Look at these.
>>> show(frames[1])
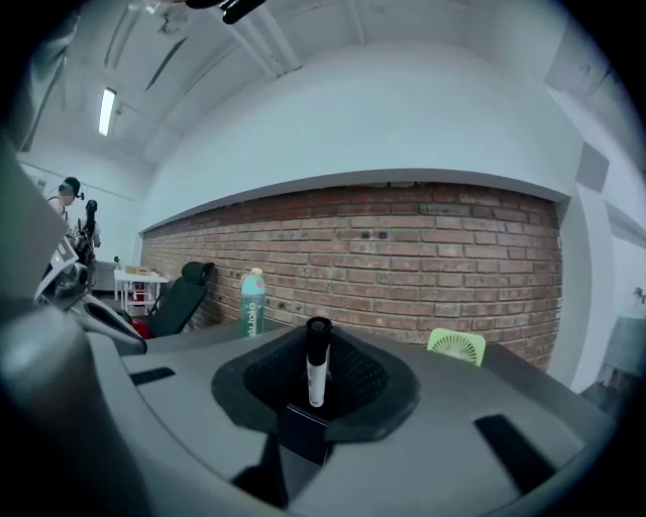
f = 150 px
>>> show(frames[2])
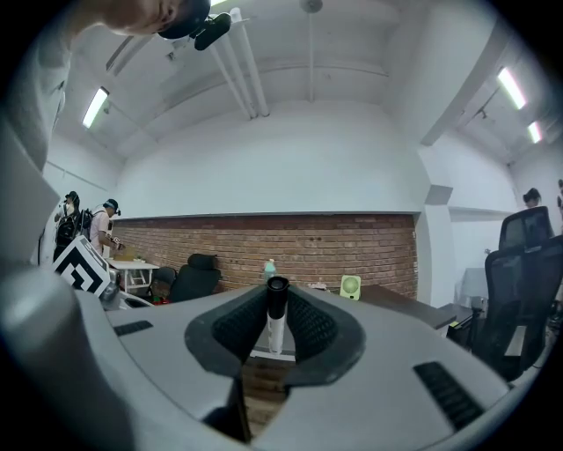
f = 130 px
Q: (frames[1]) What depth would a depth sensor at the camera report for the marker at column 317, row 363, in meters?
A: 0.105 m
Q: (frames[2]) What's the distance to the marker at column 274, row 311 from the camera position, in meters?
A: 0.105 m
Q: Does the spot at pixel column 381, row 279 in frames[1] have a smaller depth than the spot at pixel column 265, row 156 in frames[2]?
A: Yep
